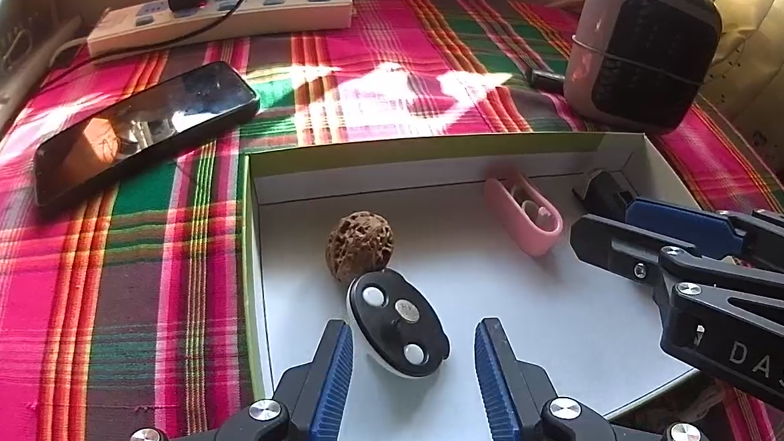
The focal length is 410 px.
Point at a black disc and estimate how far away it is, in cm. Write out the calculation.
Pixel: (399, 333)
Edge pixels: (367, 273), (431, 374)
Size in pixels = √((431 - 367)² + (374 - 273)²) = 120 px
Actual size ≈ 4.6 cm
Distance = focal length · actual size / size in pixels = 410 · 4.6 / 120 = 15.7 cm
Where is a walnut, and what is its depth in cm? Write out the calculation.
Pixel: (360, 245)
Edge pixels: (327, 262), (391, 228)
Size in pixels = √((391 - 327)² + (262 - 228)²) = 72 px
Actual size ≈ 3.0 cm
Distance = focal length · actual size / size in pixels = 410 · 3.0 / 72 = 17.1 cm
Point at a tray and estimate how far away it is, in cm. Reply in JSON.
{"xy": [252, 253], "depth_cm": 15.2}
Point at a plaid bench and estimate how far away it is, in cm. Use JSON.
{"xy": [79, 306], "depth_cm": 14.8}
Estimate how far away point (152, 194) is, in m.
0.194
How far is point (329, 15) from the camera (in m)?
0.322
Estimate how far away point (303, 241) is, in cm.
18.9
